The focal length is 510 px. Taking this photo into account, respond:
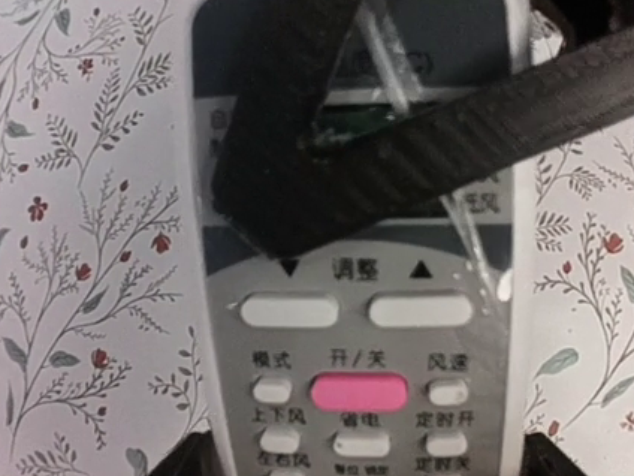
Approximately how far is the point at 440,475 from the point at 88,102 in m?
0.330

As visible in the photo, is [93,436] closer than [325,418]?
No

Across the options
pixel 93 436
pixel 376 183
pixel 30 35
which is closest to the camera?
pixel 376 183

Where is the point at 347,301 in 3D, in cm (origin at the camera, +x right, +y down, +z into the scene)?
(0.4, 0.9, 7.1)

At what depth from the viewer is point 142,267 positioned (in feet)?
0.936

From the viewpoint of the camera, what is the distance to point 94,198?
0.987 ft

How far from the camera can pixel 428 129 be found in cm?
5.6

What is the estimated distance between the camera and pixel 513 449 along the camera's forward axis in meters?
0.073

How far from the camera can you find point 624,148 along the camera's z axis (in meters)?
0.261

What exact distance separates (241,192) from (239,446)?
4.3cm

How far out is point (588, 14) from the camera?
7.4cm

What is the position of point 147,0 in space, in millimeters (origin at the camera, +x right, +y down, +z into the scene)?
(-130, -173, 337)

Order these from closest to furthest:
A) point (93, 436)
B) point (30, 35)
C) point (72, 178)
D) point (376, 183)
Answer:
point (376, 183) < point (93, 436) < point (72, 178) < point (30, 35)

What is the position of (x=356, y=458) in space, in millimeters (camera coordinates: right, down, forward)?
(6, 35, 77)

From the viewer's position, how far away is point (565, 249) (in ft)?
0.832

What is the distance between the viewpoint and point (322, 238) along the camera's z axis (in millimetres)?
66

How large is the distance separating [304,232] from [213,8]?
0.110ft

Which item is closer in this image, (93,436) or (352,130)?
(352,130)

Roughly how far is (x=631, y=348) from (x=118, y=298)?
0.289m

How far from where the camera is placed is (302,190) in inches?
2.51

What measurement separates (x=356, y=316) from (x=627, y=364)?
0.235 m

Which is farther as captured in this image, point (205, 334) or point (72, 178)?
point (72, 178)

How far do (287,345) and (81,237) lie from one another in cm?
26.4
